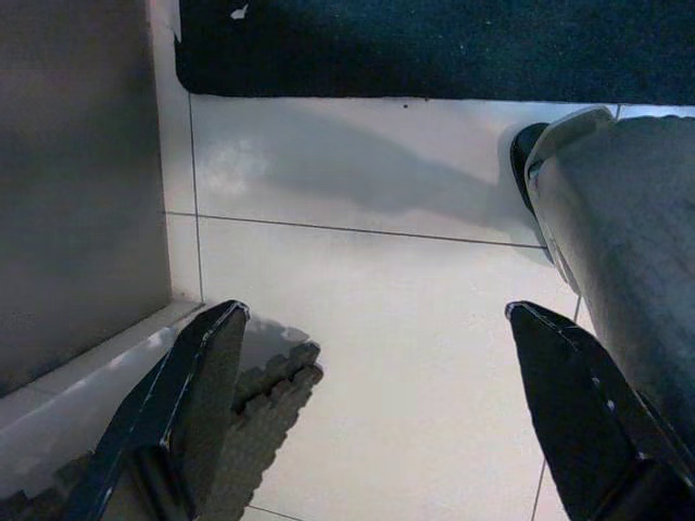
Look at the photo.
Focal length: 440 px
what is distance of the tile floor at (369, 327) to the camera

around 68.6 centimeters

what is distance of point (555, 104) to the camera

around 54.1 centimeters

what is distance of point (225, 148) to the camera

around 66.5 centimeters

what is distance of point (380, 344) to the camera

around 68.8 centimeters

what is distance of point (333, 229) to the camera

around 65.9 centimeters

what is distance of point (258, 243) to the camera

around 69.6 centimeters

